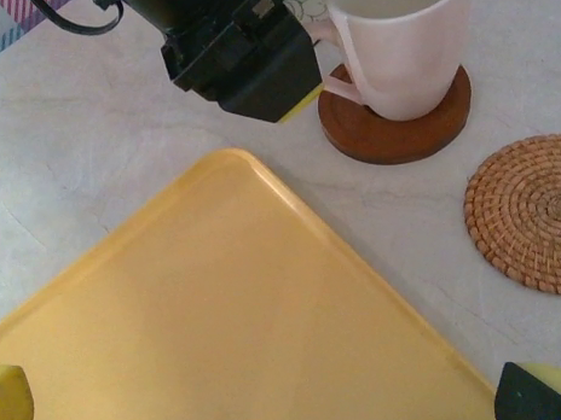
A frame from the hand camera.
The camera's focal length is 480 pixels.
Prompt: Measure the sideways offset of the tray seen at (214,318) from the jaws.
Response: left by 30mm

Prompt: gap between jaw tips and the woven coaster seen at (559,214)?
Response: about 258mm

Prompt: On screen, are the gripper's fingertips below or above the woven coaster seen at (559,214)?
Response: below

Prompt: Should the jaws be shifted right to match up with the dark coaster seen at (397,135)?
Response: yes

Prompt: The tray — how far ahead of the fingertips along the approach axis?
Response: about 184mm

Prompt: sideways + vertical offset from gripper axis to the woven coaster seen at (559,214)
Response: right by 176mm, down by 52mm

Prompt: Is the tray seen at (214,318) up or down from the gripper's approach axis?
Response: down

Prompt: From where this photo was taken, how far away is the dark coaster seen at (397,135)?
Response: about 332mm

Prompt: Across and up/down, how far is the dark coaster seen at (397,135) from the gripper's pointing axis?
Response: right by 96mm, down by 27mm

